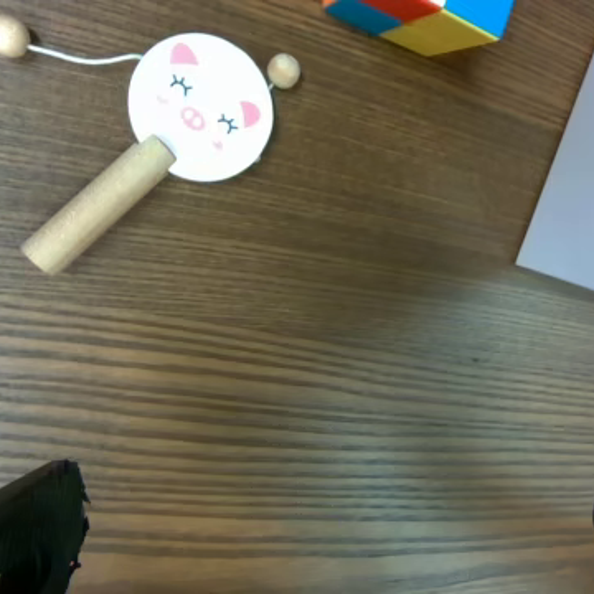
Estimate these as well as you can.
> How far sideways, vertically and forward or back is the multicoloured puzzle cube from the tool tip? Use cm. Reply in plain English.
To get to the multicoloured puzzle cube: 3.1 centimeters to the right, 7.6 centimeters up and 13.7 centimeters forward.
